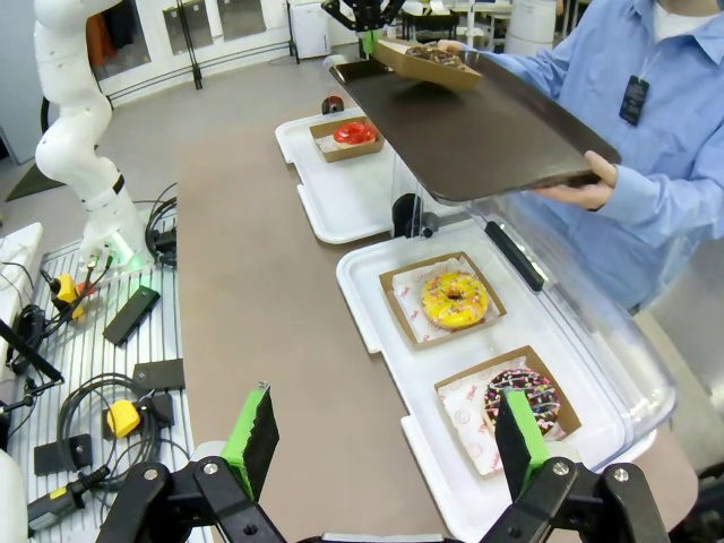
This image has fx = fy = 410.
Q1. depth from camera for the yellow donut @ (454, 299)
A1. Roughly 55.6 centimetres

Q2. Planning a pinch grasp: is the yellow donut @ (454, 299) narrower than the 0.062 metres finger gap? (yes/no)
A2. No

